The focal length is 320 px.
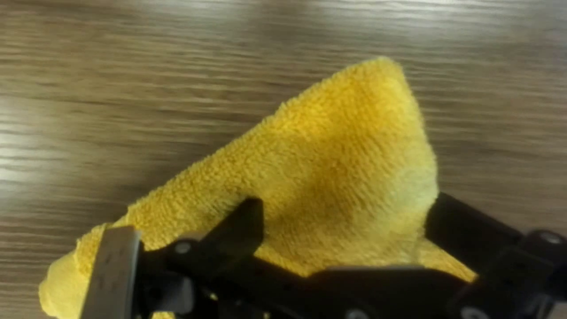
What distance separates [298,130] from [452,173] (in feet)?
0.255

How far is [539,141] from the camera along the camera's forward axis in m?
0.151

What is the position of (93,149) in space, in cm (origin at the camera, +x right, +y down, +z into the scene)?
(-8.3, -0.4, 14.1)

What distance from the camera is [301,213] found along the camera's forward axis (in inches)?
5.54

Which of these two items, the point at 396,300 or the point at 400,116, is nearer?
the point at 396,300

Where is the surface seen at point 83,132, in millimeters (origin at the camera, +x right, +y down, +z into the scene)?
(-85, -12, 139)

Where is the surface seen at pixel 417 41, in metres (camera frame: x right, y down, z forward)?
(0.056, -0.050, 0.137)

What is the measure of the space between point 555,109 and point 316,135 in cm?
11.2

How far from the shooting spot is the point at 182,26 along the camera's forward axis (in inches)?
5.14

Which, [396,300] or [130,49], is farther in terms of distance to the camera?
[130,49]

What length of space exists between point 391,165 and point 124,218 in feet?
0.381

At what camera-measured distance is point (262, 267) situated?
0.090m

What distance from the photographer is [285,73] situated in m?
0.137

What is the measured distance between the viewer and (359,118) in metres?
0.130

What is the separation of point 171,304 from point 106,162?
0.251 feet

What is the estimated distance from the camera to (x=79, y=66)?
13.2 centimetres

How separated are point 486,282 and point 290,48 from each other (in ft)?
0.345

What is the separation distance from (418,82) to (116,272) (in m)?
0.133

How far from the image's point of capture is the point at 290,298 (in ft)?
0.258

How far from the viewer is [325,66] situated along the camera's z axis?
13.7cm
